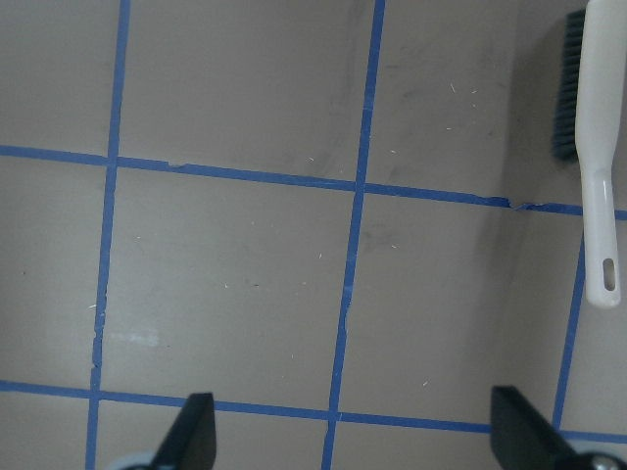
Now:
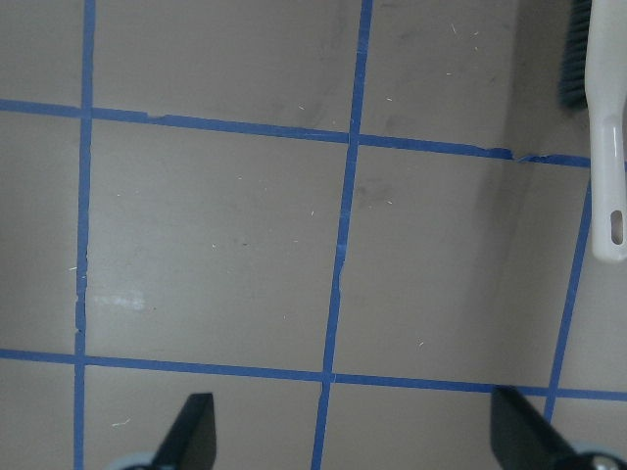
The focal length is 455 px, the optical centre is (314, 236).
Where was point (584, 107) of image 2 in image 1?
[576, 160]
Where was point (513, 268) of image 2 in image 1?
[513, 311]
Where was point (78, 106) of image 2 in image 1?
[105, 155]
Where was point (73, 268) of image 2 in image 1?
[93, 306]
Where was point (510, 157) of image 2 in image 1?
[508, 205]
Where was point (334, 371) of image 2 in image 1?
[340, 410]
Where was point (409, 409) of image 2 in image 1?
[413, 449]
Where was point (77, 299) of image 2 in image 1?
[95, 335]
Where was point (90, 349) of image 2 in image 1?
[105, 384]
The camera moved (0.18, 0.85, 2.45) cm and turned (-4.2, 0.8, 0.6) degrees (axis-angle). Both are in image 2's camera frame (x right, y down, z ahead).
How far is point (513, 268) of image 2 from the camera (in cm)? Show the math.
Match in image 1: (513, 311)
Lens distortion: small
With the camera's turn undone = (513, 311) rotated by (4.2, -0.8, -0.6) degrees = (504, 275)
Disparity in x = 504 - 513 = -9 px, too small to triangulate
Estimated depth ≈ 45.1 cm
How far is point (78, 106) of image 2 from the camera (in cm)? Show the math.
Match in image 1: (105, 155)
Lens distortion: small
With the camera's turn undone = (105, 155) rotated by (4.2, -0.8, -0.6) degrees = (93, 122)
Disparity in y = 122 - 106 = 16 px
Pixels from centre = 122 - 236 = -114 px
Depth = (focal length × move down - pixels from centre × move ahead) / disparity = (455 × 0.85 - (-114) × 2.45) / 16 = (386.75 - (-279.3)) / 16 = 666.05 / 16 = 41.6 cm
